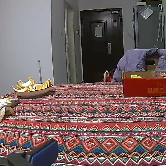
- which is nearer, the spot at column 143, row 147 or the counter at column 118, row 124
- The spot at column 143, row 147
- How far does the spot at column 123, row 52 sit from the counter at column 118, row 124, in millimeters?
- 4798 millimeters
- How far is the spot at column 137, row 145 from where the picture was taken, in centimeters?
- 29.6 centimeters
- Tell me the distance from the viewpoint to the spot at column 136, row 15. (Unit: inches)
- 122.0 inches
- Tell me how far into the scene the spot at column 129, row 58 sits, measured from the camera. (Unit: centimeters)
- 154.7 centimeters
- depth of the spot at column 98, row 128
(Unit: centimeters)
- 39.4 centimeters
